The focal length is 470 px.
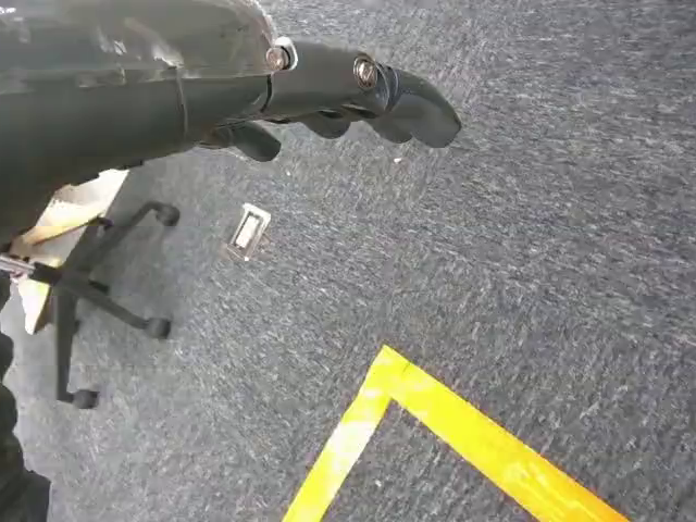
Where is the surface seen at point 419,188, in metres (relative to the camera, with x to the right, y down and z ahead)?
(0.117, -0.119, 0.773)

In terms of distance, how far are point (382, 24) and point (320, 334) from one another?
654 millimetres

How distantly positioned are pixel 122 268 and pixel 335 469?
959mm

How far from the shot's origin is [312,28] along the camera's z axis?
112.8cm

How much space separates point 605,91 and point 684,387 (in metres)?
0.393

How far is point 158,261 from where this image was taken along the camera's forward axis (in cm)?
123.8

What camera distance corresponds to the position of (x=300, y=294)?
2.825ft

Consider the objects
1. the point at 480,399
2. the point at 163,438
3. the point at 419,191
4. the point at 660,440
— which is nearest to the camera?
the point at 660,440

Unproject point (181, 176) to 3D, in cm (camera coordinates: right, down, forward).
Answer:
(-47.1, -23.7, 130.2)

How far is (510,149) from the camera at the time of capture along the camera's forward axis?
0.692 metres

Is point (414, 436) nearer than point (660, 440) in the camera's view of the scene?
No

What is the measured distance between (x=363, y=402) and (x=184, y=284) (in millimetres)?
616

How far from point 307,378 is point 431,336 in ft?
0.793

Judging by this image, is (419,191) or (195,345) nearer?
(419,191)

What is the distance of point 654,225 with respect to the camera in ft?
1.774

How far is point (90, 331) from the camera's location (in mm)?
1361

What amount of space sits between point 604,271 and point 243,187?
794mm

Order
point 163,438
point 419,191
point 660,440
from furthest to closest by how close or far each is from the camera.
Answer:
point 163,438 → point 419,191 → point 660,440

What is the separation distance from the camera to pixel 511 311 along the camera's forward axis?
0.610 meters

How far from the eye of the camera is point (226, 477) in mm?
836

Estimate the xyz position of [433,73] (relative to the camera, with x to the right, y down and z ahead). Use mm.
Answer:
(153, -337, 839)

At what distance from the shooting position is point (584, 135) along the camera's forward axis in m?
0.631
